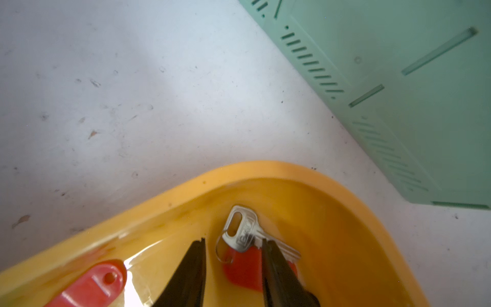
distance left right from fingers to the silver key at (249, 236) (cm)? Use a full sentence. Measured sideways from the fingers, the position of the silver key at (249, 236) is 0.7cm right.
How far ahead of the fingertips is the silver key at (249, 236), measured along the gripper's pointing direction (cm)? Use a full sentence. The remaining forward travel before the fingers are even with the silver key at (249, 236) is 1.4cm.
